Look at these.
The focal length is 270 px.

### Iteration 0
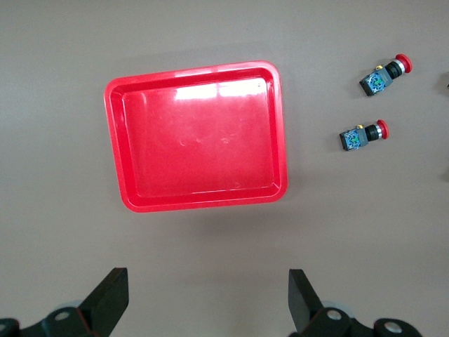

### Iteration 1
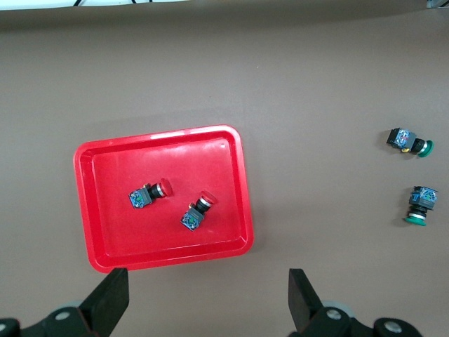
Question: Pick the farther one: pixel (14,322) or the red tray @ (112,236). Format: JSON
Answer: {"answer": "red tray @ (112,236)"}

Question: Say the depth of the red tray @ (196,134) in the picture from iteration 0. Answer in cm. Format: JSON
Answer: {"answer_cm": 54.3}

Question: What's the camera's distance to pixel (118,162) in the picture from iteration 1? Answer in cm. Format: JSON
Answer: {"answer_cm": 56.3}

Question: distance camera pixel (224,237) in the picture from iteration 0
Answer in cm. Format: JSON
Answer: {"answer_cm": 58.1}

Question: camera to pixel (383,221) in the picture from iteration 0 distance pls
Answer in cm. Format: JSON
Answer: {"answer_cm": 55.2}

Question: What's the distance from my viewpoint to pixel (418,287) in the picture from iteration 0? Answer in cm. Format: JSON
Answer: {"answer_cm": 57.2}

